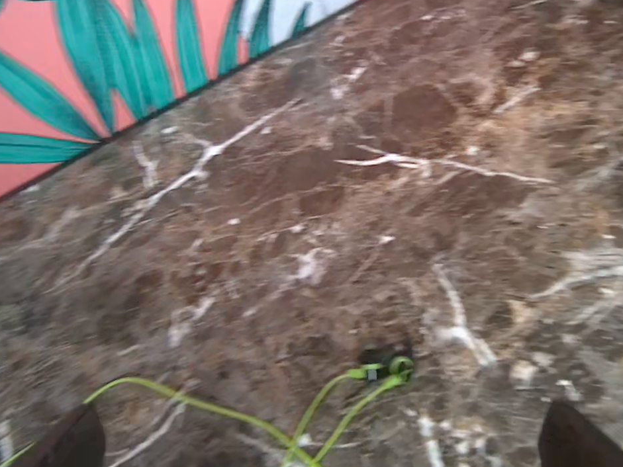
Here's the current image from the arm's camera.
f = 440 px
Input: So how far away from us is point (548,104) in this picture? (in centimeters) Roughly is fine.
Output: 35 cm
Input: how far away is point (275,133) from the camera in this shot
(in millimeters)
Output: 428 mm
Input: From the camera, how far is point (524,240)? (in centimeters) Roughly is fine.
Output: 32 cm
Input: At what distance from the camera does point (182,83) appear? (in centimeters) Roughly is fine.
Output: 51 cm
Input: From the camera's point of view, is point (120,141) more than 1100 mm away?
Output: no
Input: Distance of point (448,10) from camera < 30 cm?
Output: no
